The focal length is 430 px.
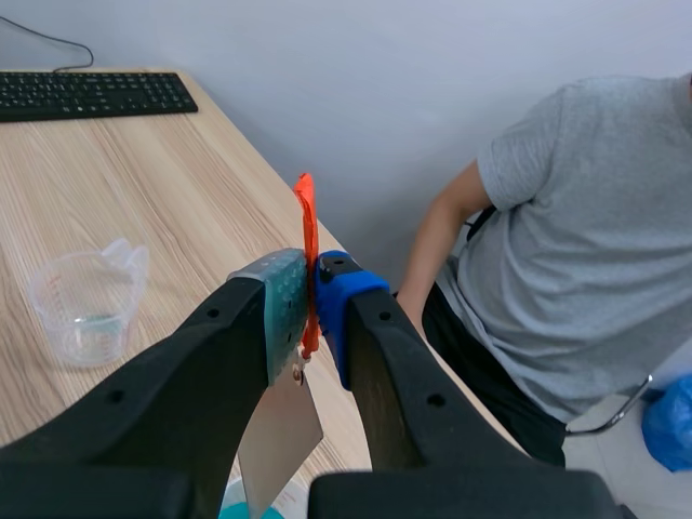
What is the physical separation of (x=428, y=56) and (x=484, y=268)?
0.424 meters

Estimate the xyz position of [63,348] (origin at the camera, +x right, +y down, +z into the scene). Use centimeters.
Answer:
(-29.0, 9.2, 41.9)

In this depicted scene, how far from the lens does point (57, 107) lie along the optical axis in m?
0.647

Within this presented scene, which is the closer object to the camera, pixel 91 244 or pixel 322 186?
pixel 91 244

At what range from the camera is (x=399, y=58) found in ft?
2.698

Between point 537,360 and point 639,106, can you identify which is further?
point 537,360

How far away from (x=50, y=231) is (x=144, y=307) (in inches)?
6.32

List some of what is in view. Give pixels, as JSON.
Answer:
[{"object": "plate", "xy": [279, 437]}, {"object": "orange tag", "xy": [309, 233]}]

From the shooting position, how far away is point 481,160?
74.2cm

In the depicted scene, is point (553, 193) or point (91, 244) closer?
point (91, 244)

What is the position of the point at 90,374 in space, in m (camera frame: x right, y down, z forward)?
(-0.261, 0.117, 0.416)

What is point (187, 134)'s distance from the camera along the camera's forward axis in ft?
2.382

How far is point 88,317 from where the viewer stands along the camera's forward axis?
1.479 feet

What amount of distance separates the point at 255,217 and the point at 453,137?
20.10 inches

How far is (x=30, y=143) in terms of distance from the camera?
0.597m

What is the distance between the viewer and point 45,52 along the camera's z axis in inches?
33.32

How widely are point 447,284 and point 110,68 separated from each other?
0.761 meters

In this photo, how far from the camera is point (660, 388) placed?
1.577 metres
